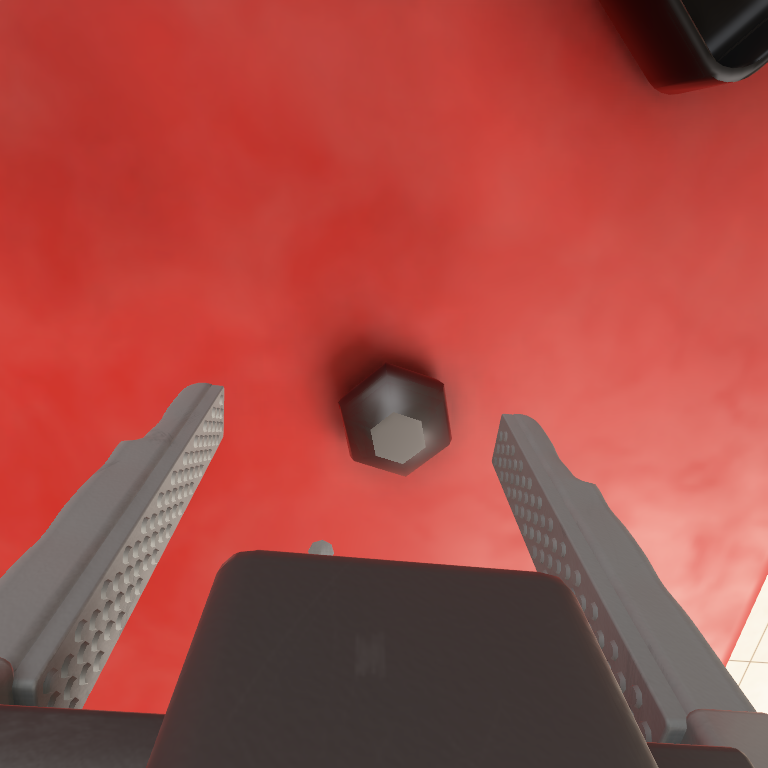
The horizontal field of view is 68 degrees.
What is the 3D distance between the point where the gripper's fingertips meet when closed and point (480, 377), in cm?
5.9

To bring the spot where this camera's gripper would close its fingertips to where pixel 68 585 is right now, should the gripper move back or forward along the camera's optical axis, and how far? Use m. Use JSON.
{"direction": "back", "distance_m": 0.084}

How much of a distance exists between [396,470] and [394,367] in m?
0.037

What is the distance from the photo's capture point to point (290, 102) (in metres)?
0.172

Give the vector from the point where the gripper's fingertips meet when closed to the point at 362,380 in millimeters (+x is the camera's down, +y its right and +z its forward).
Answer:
(-13, -1, 38)

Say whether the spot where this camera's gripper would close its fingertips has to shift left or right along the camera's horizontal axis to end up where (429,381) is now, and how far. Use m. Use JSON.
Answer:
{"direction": "right", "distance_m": 0.022}

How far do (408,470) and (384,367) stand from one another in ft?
0.126

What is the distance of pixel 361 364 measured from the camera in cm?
20.4

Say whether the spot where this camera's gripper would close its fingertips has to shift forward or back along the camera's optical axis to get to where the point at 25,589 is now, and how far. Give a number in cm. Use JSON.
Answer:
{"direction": "back", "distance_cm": 8.6}

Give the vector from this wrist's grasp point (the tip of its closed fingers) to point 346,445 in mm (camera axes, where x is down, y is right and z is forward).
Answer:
(11, -8, 48)

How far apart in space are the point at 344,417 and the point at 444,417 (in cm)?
3.5

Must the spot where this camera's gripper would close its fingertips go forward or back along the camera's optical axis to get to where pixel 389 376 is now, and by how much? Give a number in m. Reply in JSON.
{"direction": "forward", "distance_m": 0.023}

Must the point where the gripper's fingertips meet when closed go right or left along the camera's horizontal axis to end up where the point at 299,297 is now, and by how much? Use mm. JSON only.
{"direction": "left", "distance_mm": 23}

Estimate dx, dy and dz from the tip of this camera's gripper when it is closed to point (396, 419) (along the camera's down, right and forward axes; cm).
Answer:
(0.0, 1.1, 2.0)

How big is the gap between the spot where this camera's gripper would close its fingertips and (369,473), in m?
0.057

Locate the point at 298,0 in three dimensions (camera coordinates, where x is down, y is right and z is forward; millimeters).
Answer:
(-110, -25, 162)

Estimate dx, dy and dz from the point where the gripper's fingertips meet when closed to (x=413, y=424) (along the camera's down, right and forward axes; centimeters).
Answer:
(0.1, 1.6, 2.1)

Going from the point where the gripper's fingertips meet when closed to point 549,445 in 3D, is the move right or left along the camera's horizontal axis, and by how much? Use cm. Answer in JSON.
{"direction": "right", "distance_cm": 5.1}

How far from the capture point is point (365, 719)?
0.114ft

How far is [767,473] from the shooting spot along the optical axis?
0.744 feet
